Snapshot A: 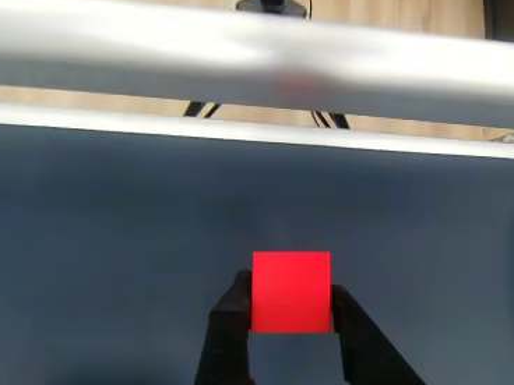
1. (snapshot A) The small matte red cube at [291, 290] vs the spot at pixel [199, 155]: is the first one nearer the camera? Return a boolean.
true
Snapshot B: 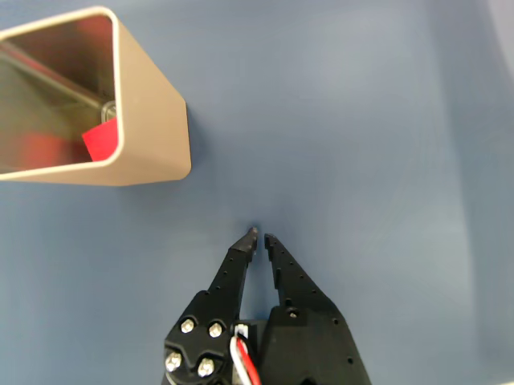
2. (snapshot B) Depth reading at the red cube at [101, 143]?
The depth is 14.7 cm.
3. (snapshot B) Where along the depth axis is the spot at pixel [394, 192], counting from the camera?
16.1 cm or so.
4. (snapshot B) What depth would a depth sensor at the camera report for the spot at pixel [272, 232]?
Around 16.5 cm.
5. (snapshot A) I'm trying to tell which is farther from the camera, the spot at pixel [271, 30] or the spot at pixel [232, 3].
The spot at pixel [232, 3], by depth.
